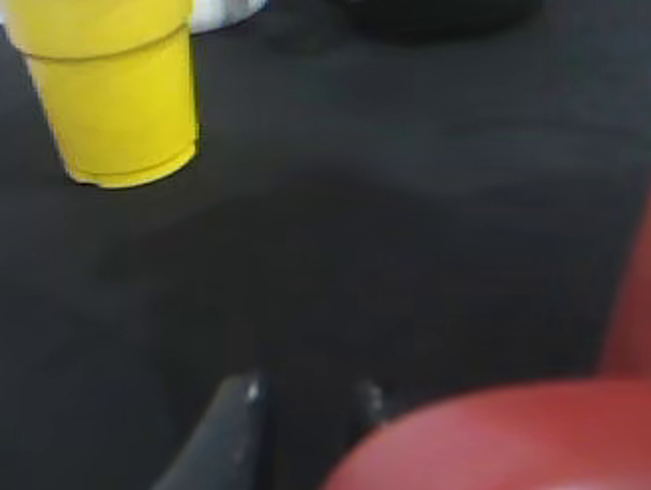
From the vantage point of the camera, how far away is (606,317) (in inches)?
9.88

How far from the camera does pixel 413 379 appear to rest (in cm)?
24.0

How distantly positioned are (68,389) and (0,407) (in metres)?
0.02

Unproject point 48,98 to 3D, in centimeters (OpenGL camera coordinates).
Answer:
(-9.1, 4.8, -31.8)

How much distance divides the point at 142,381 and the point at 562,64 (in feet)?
0.69

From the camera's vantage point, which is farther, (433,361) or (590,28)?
(590,28)

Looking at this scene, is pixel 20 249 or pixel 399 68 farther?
pixel 399 68

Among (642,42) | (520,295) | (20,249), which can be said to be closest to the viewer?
(520,295)

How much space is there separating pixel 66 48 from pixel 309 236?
95mm

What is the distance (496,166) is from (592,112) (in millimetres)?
48

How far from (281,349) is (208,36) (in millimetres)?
219

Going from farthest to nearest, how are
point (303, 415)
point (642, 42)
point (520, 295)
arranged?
point (642, 42) → point (520, 295) → point (303, 415)

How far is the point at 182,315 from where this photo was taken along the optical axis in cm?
26.7

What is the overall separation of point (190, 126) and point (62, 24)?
0.200 ft

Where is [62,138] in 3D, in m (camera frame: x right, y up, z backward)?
(-0.089, 0.036, -0.326)

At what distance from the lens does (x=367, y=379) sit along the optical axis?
0.24 meters

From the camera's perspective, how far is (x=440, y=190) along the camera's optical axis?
1.008ft

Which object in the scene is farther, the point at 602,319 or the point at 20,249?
the point at 20,249

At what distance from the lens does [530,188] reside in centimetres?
30.4

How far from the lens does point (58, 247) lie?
0.982 feet

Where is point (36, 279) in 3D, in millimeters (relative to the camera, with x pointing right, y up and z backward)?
(-85, -10, -287)

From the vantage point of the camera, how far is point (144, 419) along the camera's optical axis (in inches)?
9.28

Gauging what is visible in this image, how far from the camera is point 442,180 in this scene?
12.26 inches
